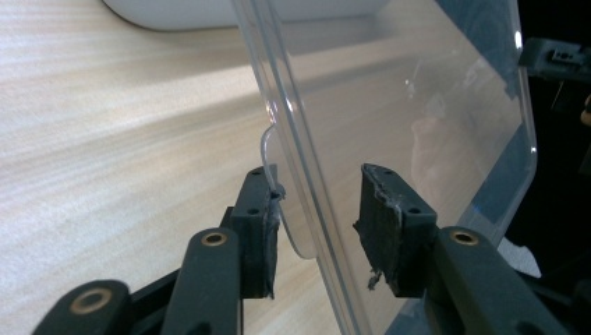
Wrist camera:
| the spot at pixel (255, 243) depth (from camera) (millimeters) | 75 |
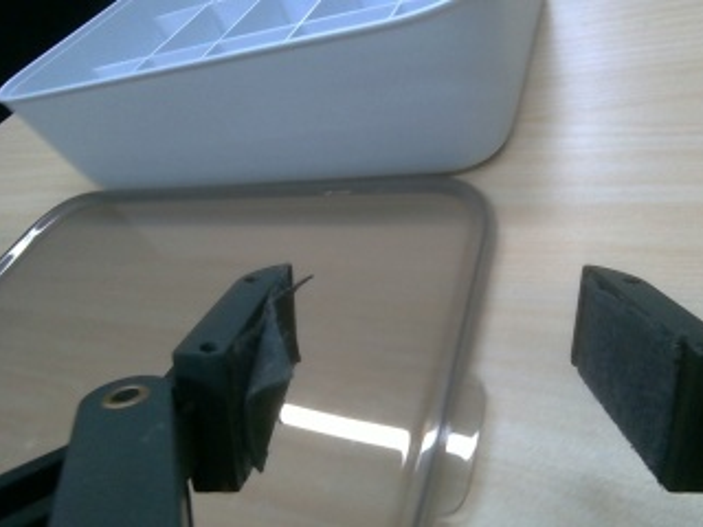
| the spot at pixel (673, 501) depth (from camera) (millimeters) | 121 |
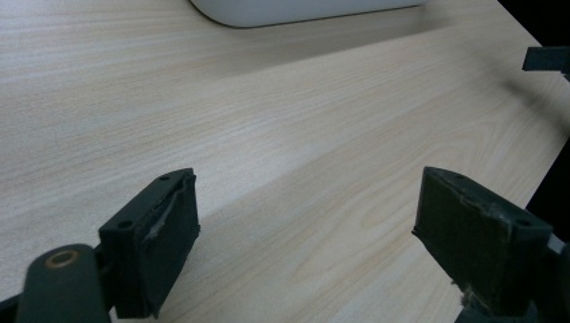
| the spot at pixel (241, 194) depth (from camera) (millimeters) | 137 |
